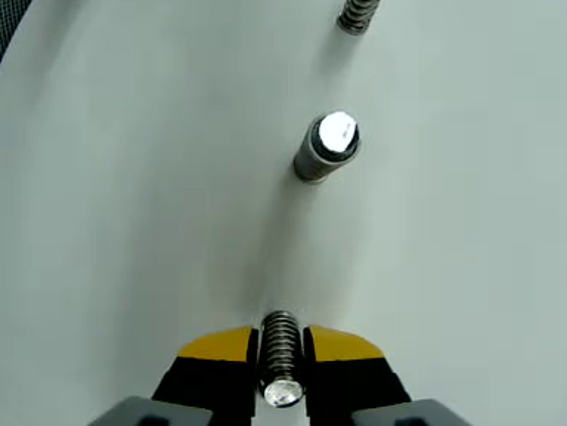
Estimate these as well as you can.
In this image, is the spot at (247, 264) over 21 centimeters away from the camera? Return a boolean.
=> false
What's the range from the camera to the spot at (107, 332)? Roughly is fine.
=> 14 centimeters
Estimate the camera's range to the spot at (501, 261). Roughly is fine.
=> 15 centimeters
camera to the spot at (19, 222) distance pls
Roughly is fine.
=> 13 centimeters
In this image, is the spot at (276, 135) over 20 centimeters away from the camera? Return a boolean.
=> false
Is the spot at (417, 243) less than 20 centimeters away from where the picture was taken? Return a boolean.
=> true
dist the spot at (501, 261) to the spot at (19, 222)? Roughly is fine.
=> 28 centimeters
